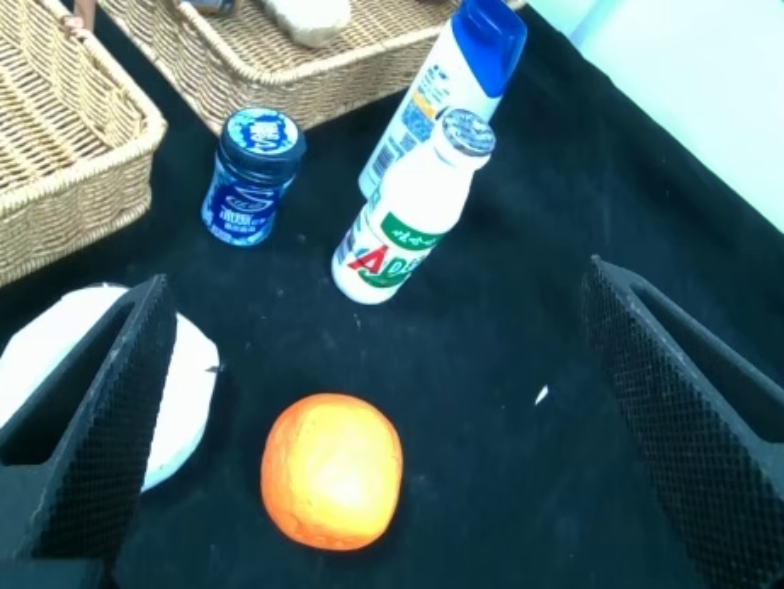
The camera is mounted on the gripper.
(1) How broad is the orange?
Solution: about 0.068 metres
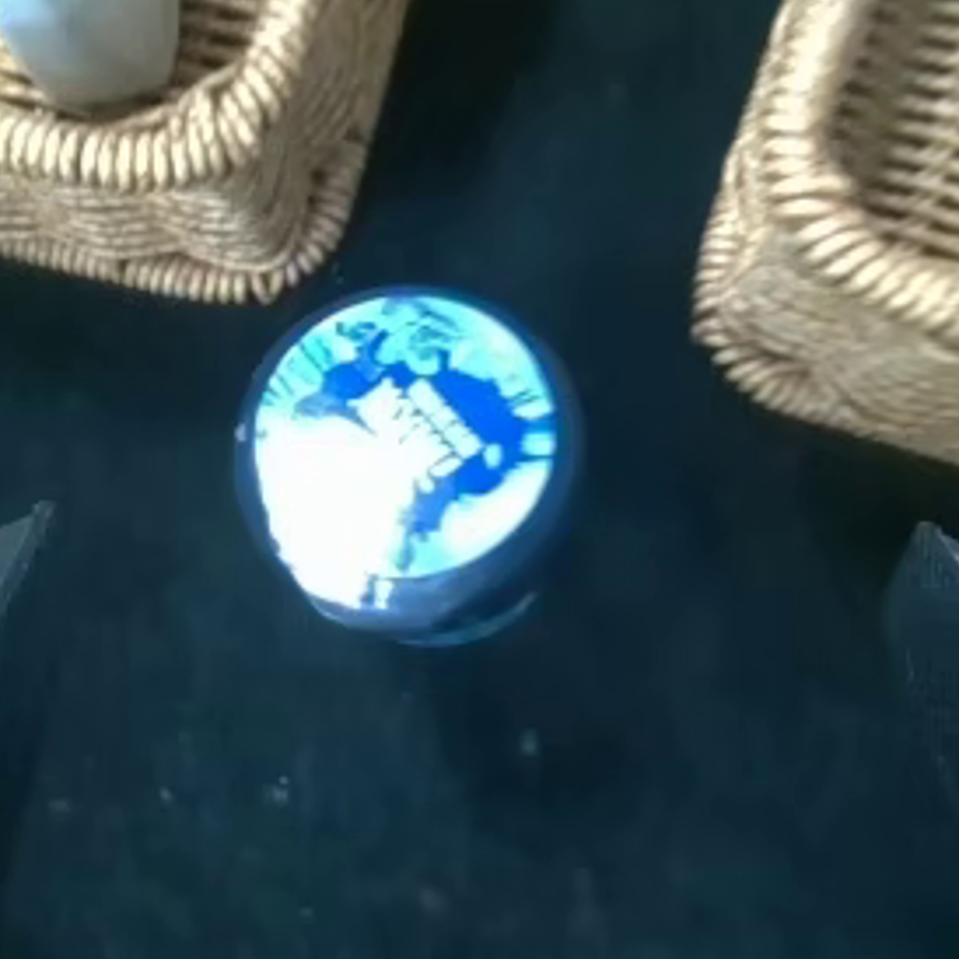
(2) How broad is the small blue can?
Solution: about 0.044 metres
